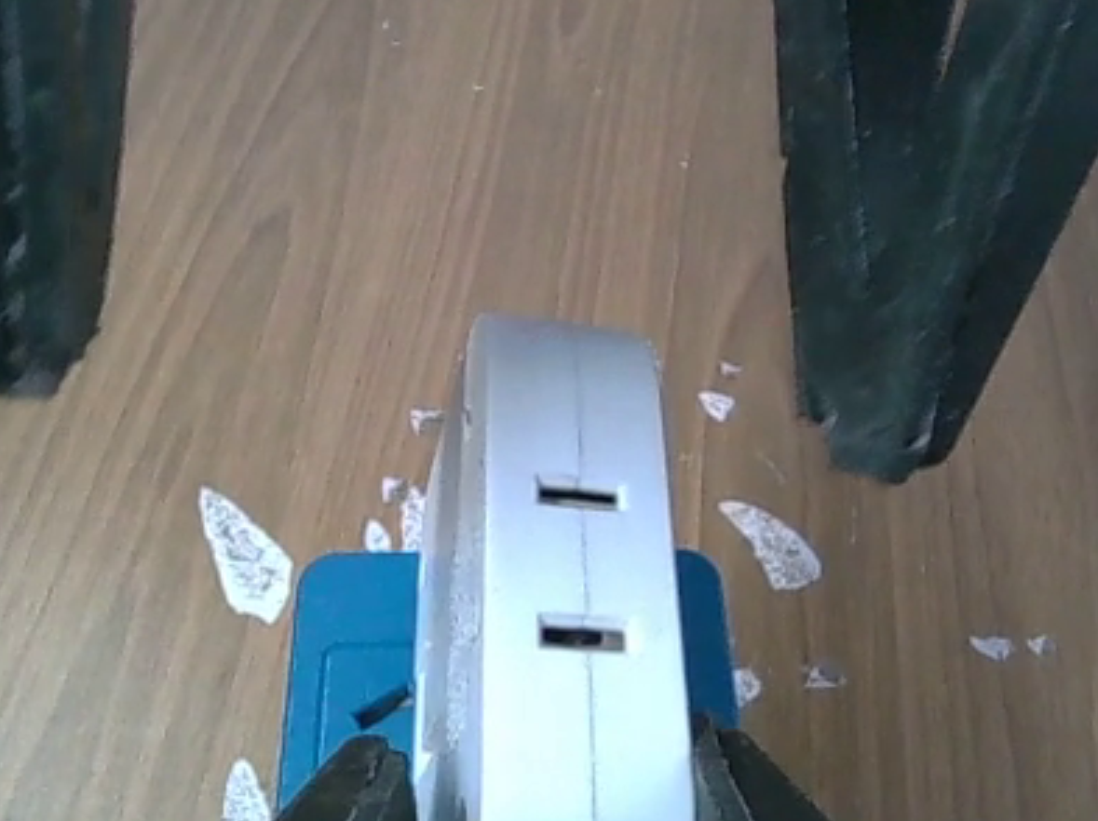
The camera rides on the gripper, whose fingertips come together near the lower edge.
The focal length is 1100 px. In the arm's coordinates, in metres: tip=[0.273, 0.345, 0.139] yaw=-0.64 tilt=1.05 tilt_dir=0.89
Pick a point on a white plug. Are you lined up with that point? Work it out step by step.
White plug: at (551, 668)
Where the gripper would land if lowered vertically: (549, 796)
Error right in the image ≈ -0.001 m
Error up in the image ≈ 0.006 m
Image right, in the arm's axes = (cos(yaw), sin(yaw)) = (cos(-0.64), sin(-0.64)) = (0.802, -0.597)
Image up, in the arm's axes = (-sin(yaw), cos(yaw)) = (0.597, 0.802)
Move = error right · image right + error up · image up = -0.001 · (0.802, -0.597) + 0.006 · (0.597, 0.802) = (0.003, 0.005) m
New position = tip + move = (0.273, 0.345) + (0.003, 0.005) = (0.276, 0.350) m
Length of the move = √(0.003² + 0.005²) = 0.006 m
Lined up (within 0.02 m)? 0.006 < 0.02, so yes
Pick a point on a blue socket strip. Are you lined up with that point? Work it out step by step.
Blue socket strip: at (347, 626)
Where the gripper would land if lowered vertically: (549, 796)
Error right in the image ≈ -0.024 m
Error up in the image ≈ 0.033 m
Image right, in the arm's axes = (cos(yaw), sin(yaw)) = (cos(-0.64), sin(-0.64)) = (0.802, -0.597)
Image up, in the arm's axes = (-sin(yaw), cos(yaw)) = (0.597, 0.802)
Move = error right · image right + error up · image up = -0.024 · (0.802, -0.597) + 0.033 · (0.597, 0.802) = (0.000, 0.041) m
New position = tip + move = (0.273, 0.345) + (0.000, 0.041) = (0.273, 0.386) m
Length of the move = √(0.000² + 0.041²) = 0.041 m
Lined up (within 0.02 m)? 0.041 ≥ 0.02, so no
